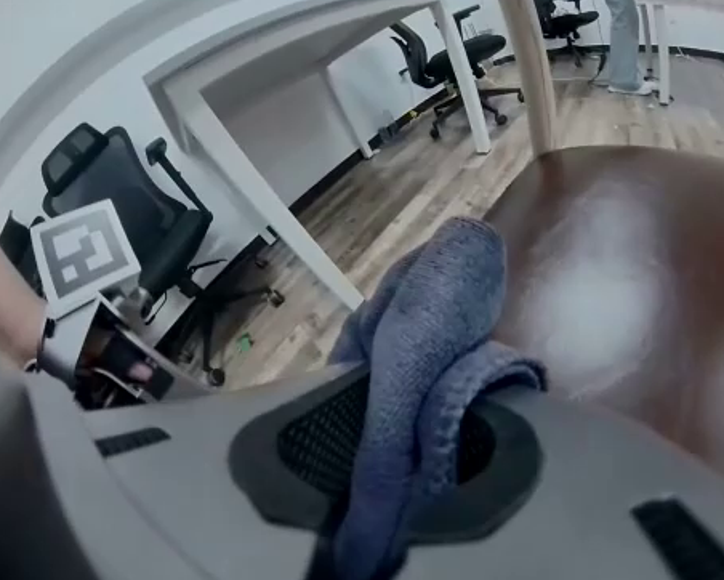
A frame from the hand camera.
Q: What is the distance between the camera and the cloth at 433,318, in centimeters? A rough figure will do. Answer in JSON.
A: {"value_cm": 7}
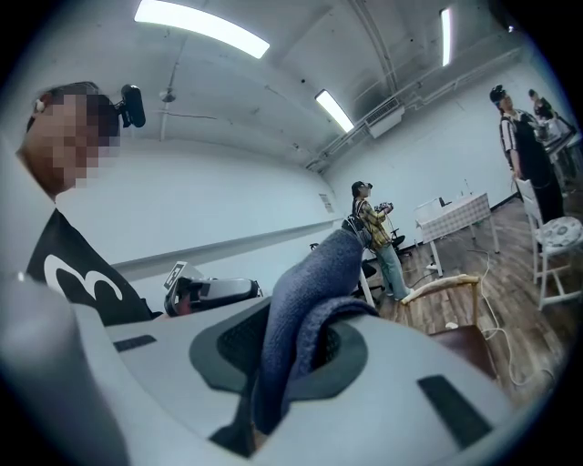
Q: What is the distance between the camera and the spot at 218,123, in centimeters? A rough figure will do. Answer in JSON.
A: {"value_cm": 157}
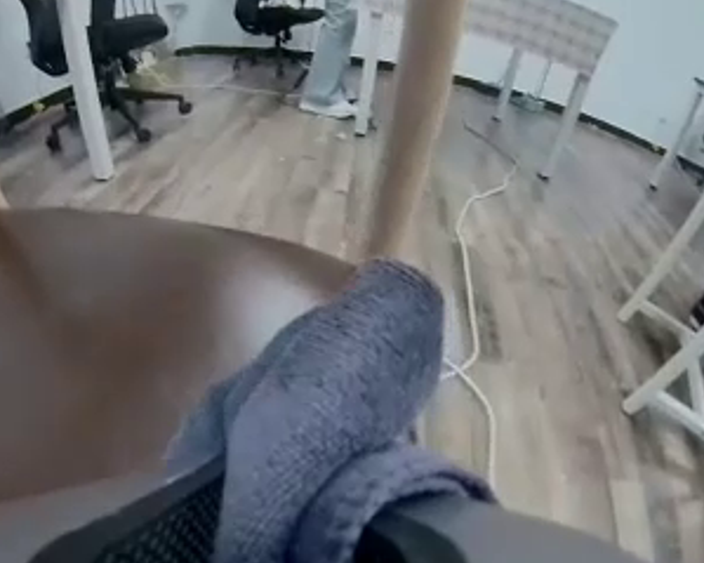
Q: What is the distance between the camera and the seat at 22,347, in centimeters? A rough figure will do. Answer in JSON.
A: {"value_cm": 13}
